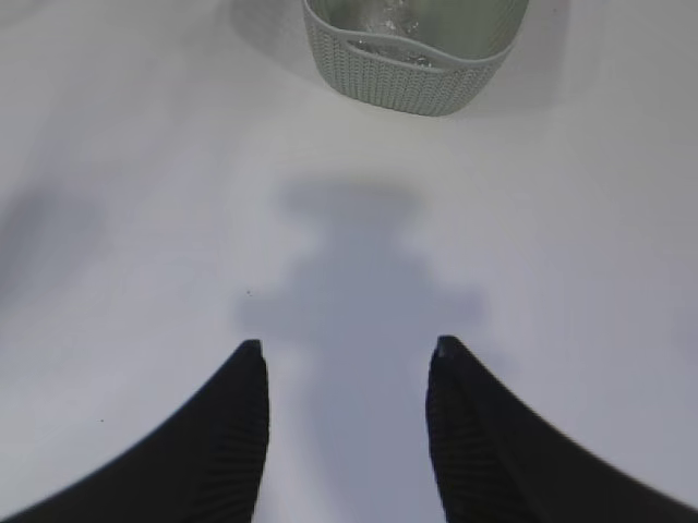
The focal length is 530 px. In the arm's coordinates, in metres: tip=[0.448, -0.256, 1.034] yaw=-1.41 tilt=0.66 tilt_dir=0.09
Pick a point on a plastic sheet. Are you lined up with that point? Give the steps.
Plastic sheet: at (384, 16)
Spot straight below the gripper: (321, 364)
Offset right in the image ≈ 0.050 m
Offset up in the image ≈ 0.262 m
Image right, in the arm's axes = (cos(yaw), sin(yaw)) = (cos(-1.41), sin(-1.41)) = (0.160, -0.987)
Image up, in the arm's axes = (-sin(yaw), cos(yaw)) = (0.987, 0.160)
Move = offset right × image right + offset up × image up = 0.050 × (0.160, -0.987) + 0.262 × (0.987, 0.160) = (0.267, -0.007) m
New position = tip + move = (0.448, -0.256) + (0.267, -0.007) = (0.715, -0.263) m
Length of the move = √(0.267² + (-0.007)²) = 0.267 m
Lined up (within 0.02 m)? 0.267 ≥ 0.02, so no
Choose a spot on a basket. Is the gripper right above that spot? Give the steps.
Basket: at (408, 71)
Spot straight below the gripper: (321, 364)
Offset right in the image ≈ 0.059 m
Offset up in the image ≈ 0.192 m
Image right, in the arm's axes = (cos(yaw), sin(yaw)) = (cos(-1.41), sin(-1.41)) = (0.160, -0.987)
Image up, in the arm's axes = (-sin(yaw), cos(yaw)) = (0.987, 0.160)
Move = offset right × image right + offset up × image up = 0.059 × (0.160, -0.987) + 0.192 × (0.987, 0.160) = (0.199, -0.028) m
New position = tip + move = (0.448, -0.256) + (0.199, -0.028) = (0.647, -0.284) m
Length of the move = √(0.199² + (-0.028)²) = 0.201 m
Lined up (within 0.02 m)? 0.201 ≥ 0.02, so no
